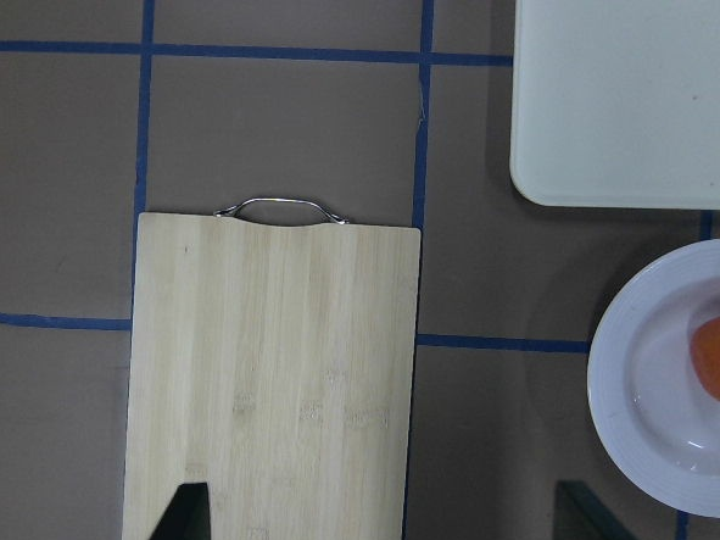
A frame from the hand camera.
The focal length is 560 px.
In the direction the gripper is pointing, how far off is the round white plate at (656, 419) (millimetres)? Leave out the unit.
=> 306
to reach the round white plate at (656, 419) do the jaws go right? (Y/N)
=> Y
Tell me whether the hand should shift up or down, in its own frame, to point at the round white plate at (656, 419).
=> down
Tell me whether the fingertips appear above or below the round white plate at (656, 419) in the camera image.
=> below
